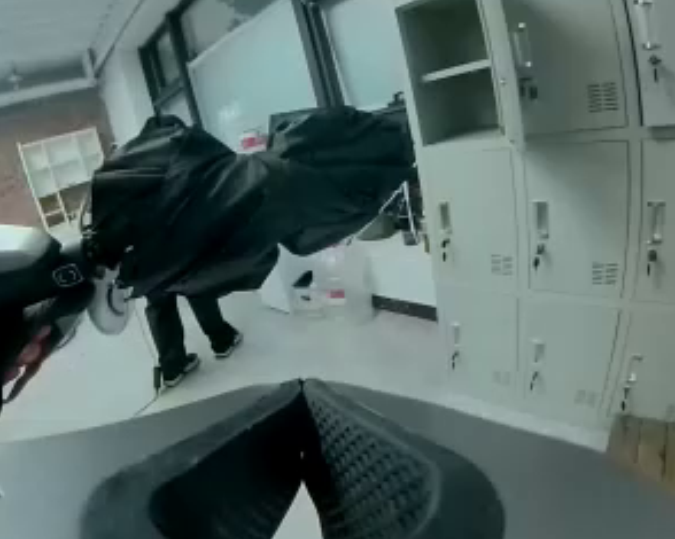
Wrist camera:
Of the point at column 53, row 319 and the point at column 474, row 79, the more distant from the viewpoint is the point at column 474, row 79.
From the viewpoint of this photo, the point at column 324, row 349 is 183 cm away.
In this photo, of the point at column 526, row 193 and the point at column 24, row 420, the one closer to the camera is the point at column 526, row 193.
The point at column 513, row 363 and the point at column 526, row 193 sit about 59 cm from each other.
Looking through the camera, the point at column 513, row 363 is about 113 cm away.
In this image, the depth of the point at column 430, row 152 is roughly 100 cm.
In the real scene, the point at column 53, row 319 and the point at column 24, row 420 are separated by 226 cm, point to point.
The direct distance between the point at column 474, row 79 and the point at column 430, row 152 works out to 45 cm.
